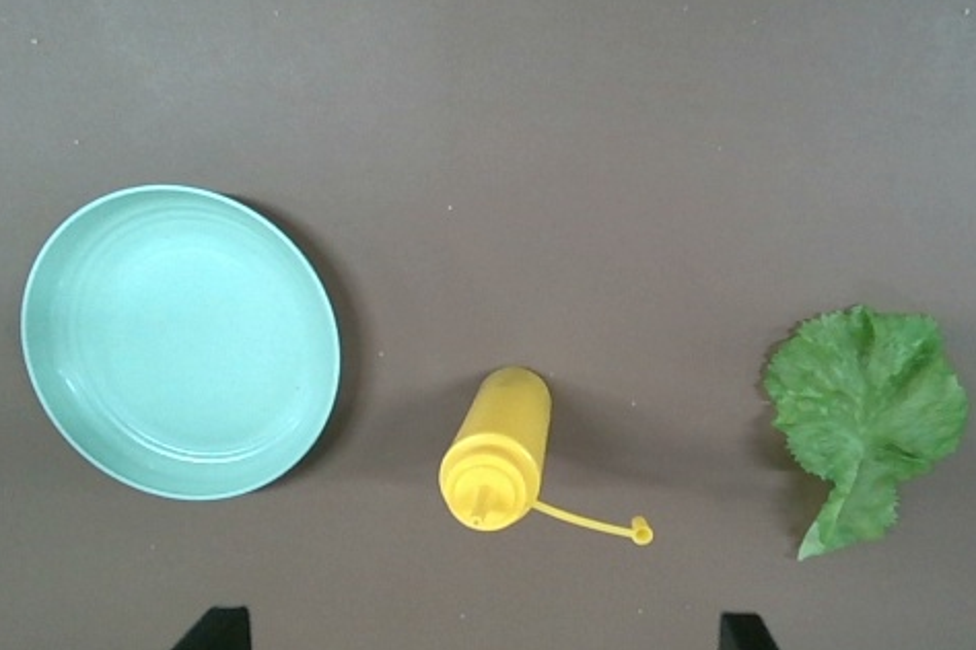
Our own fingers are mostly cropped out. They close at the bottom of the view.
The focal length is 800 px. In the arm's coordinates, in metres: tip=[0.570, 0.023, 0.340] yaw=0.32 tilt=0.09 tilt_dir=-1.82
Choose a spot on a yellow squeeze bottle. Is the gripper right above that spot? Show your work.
Yellow squeeze bottle: at (491, 472)
Where the gripper would land: (547, 333)
Gap right in the picture ≈ -0.021 m
Gap up in the picture ≈ -0.037 m
Picture right, in the arm's axes = (cos(yaw), sin(yaw)) = (cos(0.32), sin(0.32)) = (0.949, 0.315)
Picture up, in the arm's axes = (-sin(yaw), cos(yaw)) = (-0.315, 0.949)
Move = gap right × picture right + gap up × picture up = -0.021 × (0.949, 0.315) + (-0.037) × (-0.315, 0.949) = (-0.008, -0.042) m
New position = tip + move = (0.570, 0.023) + (-0.008, -0.042) = (0.562, -0.019) m
Distance to move = √((-0.008)² + (-0.042)²) = 0.043 m
Lined up (within 0.02 m)? 0.043 ≥ 0.02, so no
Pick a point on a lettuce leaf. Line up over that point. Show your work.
Lettuce leaf: at (872, 404)
Where the gripper would land: (547, 333)
Gap right in the picture ≈ 0.200 m
Gap up in the picture ≈ -0.043 m
Picture right, in the arm's axes = (cos(yaw), sin(yaw)) = (cos(0.32), sin(0.32)) = (0.949, 0.315)
Picture up, in the arm's axes = (-sin(yaw), cos(yaw)) = (-0.315, 0.949)
Move = gap right × picture right + gap up × picture up = 0.200 × (0.949, 0.315) + (-0.043) × (-0.315, 0.949) = (0.203, 0.022) m
New position = tip + move = (0.570, 0.023) + (0.203, 0.022) = (0.773, 0.045) m
Distance to move = √(0.203² + 0.022²) = 0.204 m
Lined up before the move (within 0.02 m)? 0.204 ≥ 0.02, so no
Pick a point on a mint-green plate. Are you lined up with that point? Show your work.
Mint-green plate: at (180, 328)
Where the gripper would land: (547, 333)
Gap right in the picture ≈ -0.232 m
Gap up in the picture ≈ 0.004 m
Picture right, in the arm's axes = (cos(yaw), sin(yaw)) = (cos(0.32), sin(0.32)) = (0.949, 0.315)
Picture up, in the arm's axes = (-sin(yaw), cos(yaw)) = (-0.315, 0.949)
Move = gap right × picture right + gap up × picture up = -0.232 × (0.949, 0.315) + 0.004 × (-0.315, 0.949) = (-0.221, -0.069) m
New position = tip + move = (0.570, 0.023) + (-0.221, -0.069) = (0.349, -0.046) m
Distance to move = √((-0.221)² + (-0.069)²) = 0.232 m
Lined up (within 0.02 m)? 0.232 ≥ 0.02, so no
